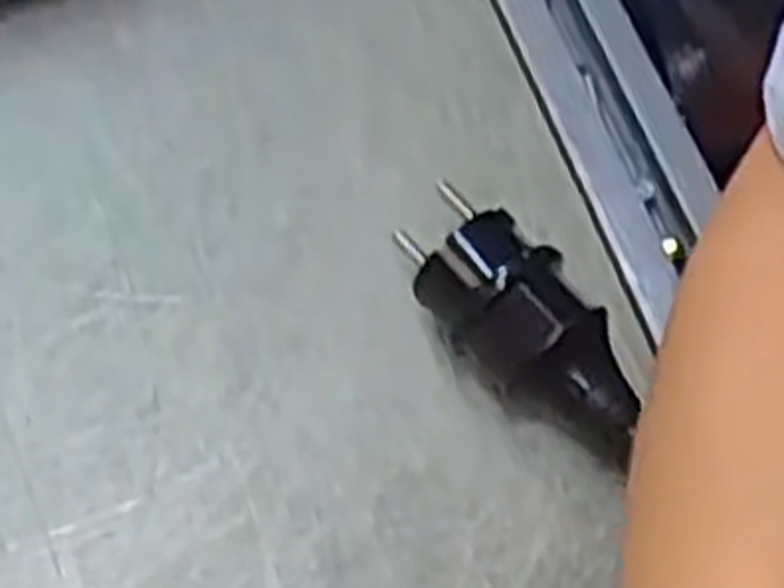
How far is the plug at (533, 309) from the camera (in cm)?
39.0
